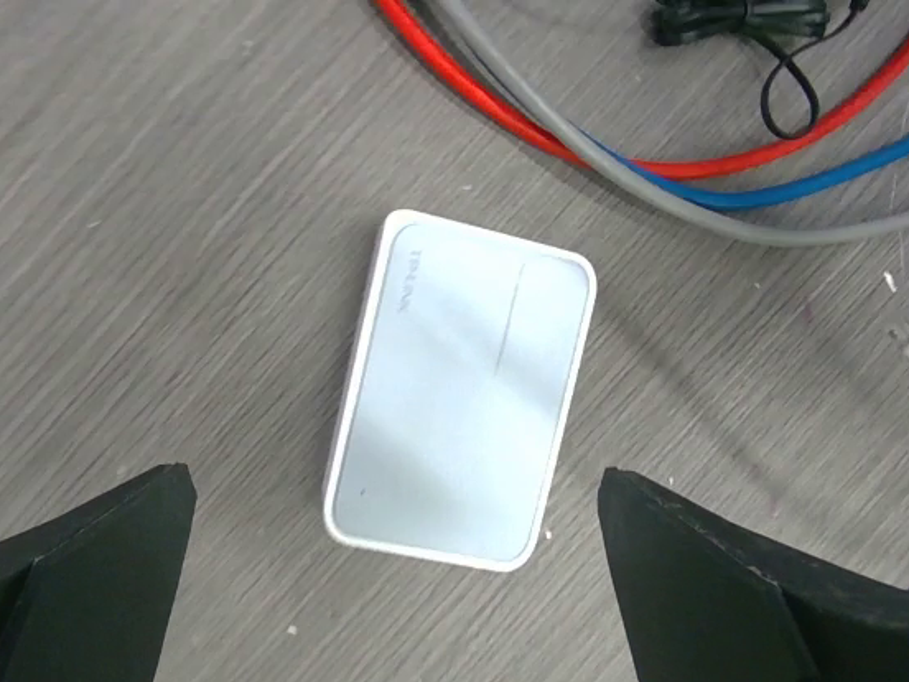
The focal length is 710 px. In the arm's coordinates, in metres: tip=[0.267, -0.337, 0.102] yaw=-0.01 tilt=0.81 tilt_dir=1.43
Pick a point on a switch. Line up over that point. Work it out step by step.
Switch: at (460, 406)
Going straight down, the gripper lands at: (363, 442)
Gap right in the picture ≈ 0.030 m
Gap up in the picture ≈ 0.011 m
Picture right, in the arm's axes = (cos(yaw), sin(yaw)) = (cos(-0.01), sin(-0.01)) = (1.000, -0.010)
Picture up, in the arm's axes = (-sin(yaw), cos(yaw)) = (0.010, 1.000)
Move = gap right * picture right + gap up * picture up = 0.030 * (1.000, -0.010) + 0.011 * (0.010, 1.000) = (0.030, 0.011) m
New position = tip + move = (0.267, -0.337) + (0.030, 0.011) = (0.297, -0.326) m
Length of the move = sqrt(0.030^2 + 0.011^2) = 0.032 m
Lined up before moving (within 0.02 m)? 0.032 >= 0.02, so no
